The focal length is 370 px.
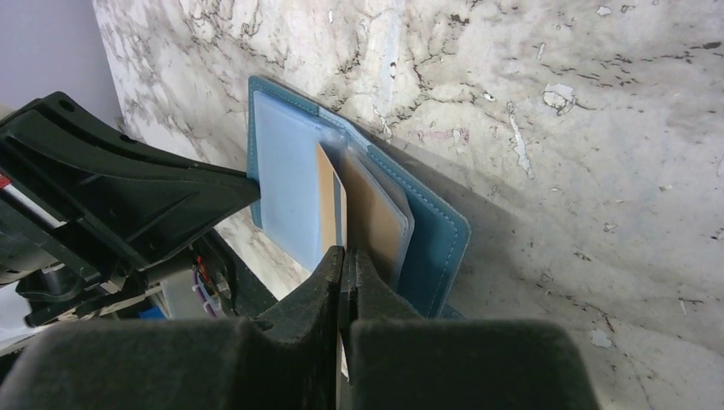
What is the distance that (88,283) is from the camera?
20.5 cm

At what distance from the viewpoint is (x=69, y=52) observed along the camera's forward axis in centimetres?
49.5

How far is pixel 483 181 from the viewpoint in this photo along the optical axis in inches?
4.90

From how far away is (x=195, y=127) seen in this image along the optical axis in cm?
32.1

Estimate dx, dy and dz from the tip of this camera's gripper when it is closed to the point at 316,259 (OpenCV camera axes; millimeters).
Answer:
(-20, 11, 59)

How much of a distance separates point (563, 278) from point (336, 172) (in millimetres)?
95

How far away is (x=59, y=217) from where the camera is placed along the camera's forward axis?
18.4 cm

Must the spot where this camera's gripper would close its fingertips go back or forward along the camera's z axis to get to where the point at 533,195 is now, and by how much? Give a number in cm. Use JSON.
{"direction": "back", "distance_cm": 3.6}

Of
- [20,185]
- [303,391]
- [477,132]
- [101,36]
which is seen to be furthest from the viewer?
[101,36]

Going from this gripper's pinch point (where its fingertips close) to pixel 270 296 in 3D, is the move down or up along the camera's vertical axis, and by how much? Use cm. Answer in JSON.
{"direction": "down", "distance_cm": 5.8}

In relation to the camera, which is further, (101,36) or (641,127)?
(101,36)

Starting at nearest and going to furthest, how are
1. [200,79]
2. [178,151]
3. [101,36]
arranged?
[200,79] < [178,151] < [101,36]

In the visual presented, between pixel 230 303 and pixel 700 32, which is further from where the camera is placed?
pixel 230 303

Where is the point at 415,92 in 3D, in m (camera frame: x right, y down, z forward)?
(0.018, -0.042, 0.134)

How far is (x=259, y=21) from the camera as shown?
19.3 centimetres

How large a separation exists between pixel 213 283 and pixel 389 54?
35.7 centimetres

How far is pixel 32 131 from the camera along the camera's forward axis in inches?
6.83

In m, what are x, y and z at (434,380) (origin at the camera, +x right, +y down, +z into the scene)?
(0.006, 0.014, 0.031)

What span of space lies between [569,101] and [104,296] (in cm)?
39.8

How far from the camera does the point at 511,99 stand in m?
0.108

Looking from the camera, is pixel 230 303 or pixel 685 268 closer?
pixel 685 268

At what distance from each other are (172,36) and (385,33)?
0.236 m

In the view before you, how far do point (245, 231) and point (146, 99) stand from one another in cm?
22.8

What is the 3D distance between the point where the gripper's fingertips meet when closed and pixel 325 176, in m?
0.035

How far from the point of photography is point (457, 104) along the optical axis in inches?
4.82

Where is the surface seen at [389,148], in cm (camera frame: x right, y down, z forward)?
(1.0, -2.4, 15.2)

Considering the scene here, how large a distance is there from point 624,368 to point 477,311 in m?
0.050
